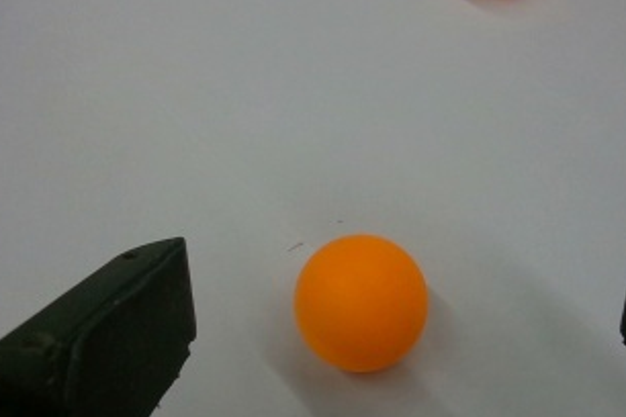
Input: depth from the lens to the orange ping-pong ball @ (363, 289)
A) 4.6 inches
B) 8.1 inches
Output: A)
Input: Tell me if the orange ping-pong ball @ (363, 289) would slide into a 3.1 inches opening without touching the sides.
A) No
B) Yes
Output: B)
